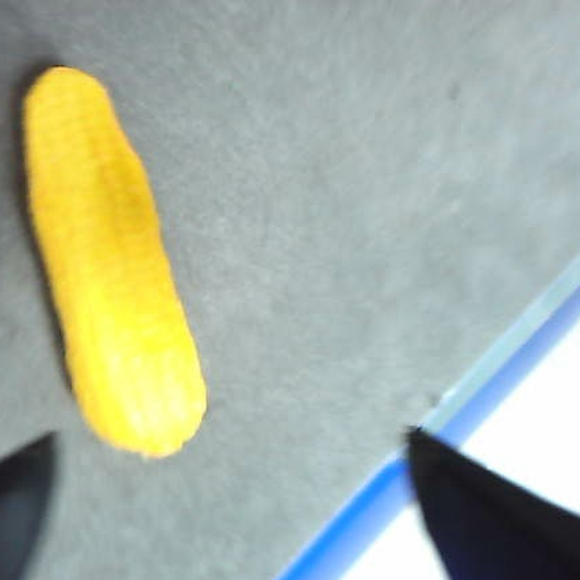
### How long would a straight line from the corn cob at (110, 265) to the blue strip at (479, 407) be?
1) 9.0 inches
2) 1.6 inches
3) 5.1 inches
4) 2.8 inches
1)

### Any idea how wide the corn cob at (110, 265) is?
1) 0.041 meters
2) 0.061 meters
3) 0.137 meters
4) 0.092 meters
1)

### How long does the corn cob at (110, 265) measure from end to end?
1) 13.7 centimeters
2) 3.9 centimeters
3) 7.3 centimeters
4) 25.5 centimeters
1)

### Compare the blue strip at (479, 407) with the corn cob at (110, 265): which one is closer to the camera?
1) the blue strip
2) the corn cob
2)

